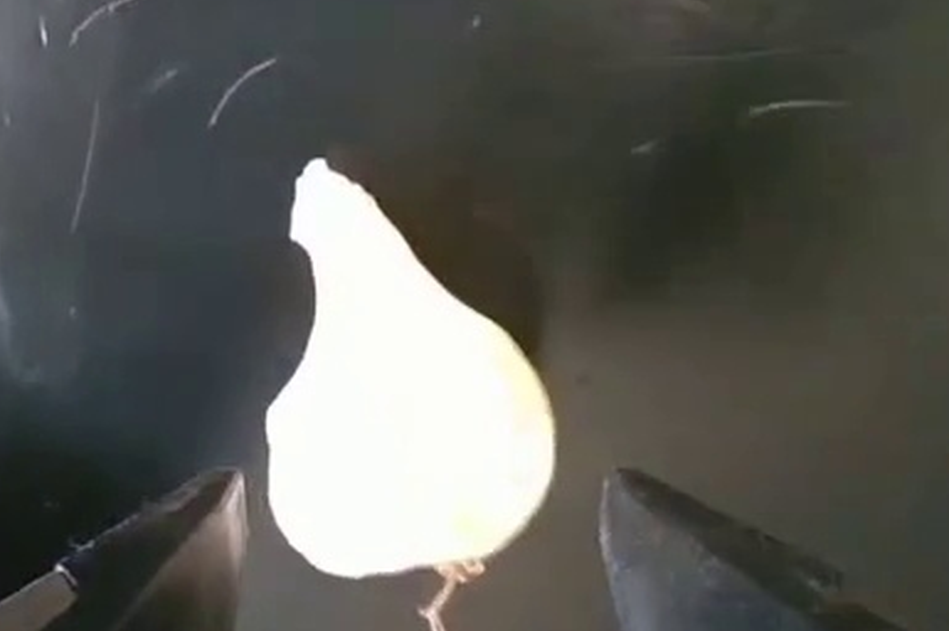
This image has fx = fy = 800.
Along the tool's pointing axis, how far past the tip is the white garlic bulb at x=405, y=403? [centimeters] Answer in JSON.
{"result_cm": 1.0}

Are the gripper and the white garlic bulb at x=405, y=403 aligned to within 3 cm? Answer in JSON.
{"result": true}

